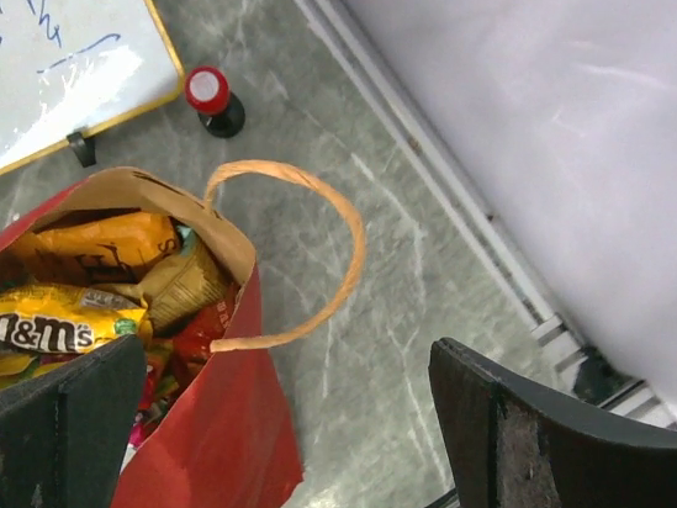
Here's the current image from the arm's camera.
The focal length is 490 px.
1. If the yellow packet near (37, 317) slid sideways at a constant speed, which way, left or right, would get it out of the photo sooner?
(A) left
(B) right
A
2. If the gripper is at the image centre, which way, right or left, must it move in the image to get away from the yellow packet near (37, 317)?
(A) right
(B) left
A
